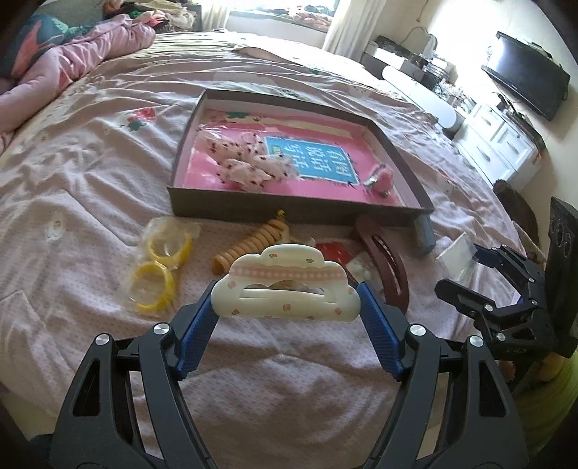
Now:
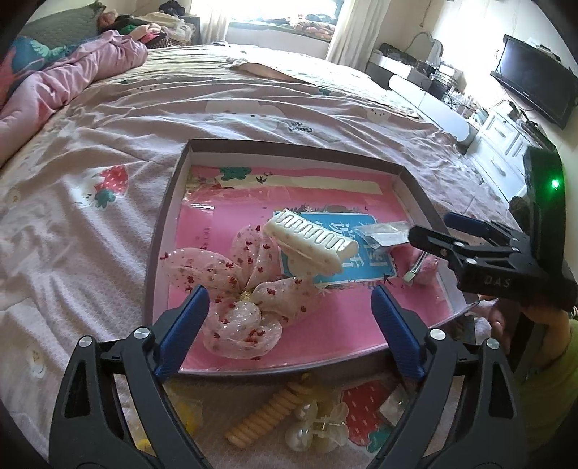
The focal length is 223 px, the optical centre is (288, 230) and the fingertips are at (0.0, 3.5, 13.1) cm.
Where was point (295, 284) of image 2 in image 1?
[280, 157]
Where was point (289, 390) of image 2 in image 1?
[268, 224]
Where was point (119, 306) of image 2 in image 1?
[145, 181]
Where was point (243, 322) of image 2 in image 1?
[242, 166]
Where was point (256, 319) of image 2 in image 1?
[251, 168]
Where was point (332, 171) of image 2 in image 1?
[313, 119]
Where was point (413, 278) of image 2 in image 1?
[372, 184]
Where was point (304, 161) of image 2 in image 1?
[291, 110]
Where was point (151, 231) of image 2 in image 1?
[174, 141]
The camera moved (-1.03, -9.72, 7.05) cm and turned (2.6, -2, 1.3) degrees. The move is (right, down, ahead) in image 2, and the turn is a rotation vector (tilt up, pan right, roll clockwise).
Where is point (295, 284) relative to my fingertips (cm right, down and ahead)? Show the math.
In image 1: (280, 157)
Lens distortion: small
Corrected for the turn = (280, 157) rotated by (-2.6, 2, -1.3) degrees = (286, 168)
Disparity in y = 168 - 284 = -116 px
Pixels from centre = 168 - 230 = -62 px
Depth = (focal length * move down - pixels from centre * move ahead) / disparity = (223 * (-9.72) - (-62) * 7.05) / (-116) = (-2167.56 - (-437.1)) / (-116) = -1730.46 / (-116) = 14.9 cm
Right of the camera = (x - centre x) * depth / focal length = (295 - 288) * 14.9 / 223 = 0.5 cm
Down from the camera = (y - centre y) * depth / focal length = (284 - 230) * 14.9 / 223 = 3.6 cm
Offset = (right, down, depth) - fingertips = (0.5, 3.6, 14.9) - (0.0, 3.5, 13.1) = (0.5, 0.1, 1.8) cm
Between the fingers? no
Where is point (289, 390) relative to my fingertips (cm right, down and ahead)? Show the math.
In image 1: (268, 224)
Lens distortion: too large to triangulate
Estimated depth ≈ 11.5 cm
Right of the camera ≈ 0.0 cm
Down from the camera ≈ 10.2 cm
Offset = (right, down, depth) - fingertips = (0.0, 10.2, 11.5) - (0.0, 3.5, 13.1) = (0.0, 6.7, -1.6) cm
Between the fingers? no
